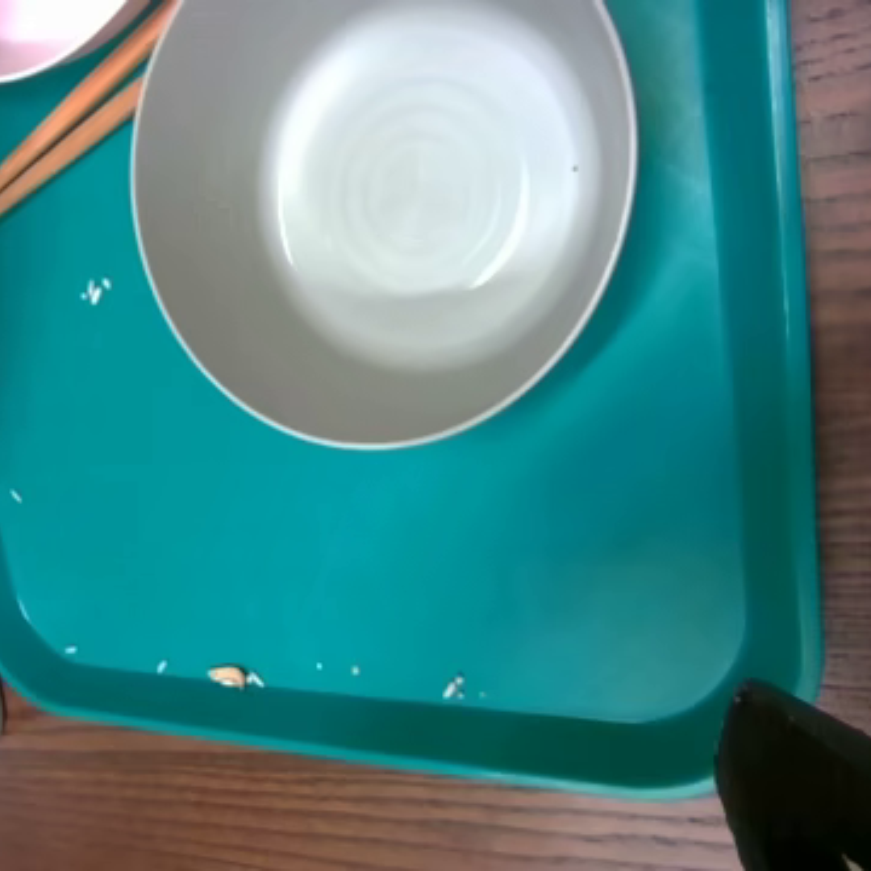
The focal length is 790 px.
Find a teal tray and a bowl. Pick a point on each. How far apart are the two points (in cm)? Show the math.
Teal tray: pixel (564, 557), depth: about 21.6 cm
Bowl: pixel (385, 146), depth: about 21.2 cm
Gap across the image: about 12.2 cm
Depth gap = 21.6 - 21.2 = 0.4 cm
Straight-line distance = sqrt(gap across the image^2 + depth gap^2) = sqrt(12.2^2 + 0.4^2) = 12.2 cm
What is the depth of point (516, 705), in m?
0.231
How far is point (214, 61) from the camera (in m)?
0.198
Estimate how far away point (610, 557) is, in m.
0.210
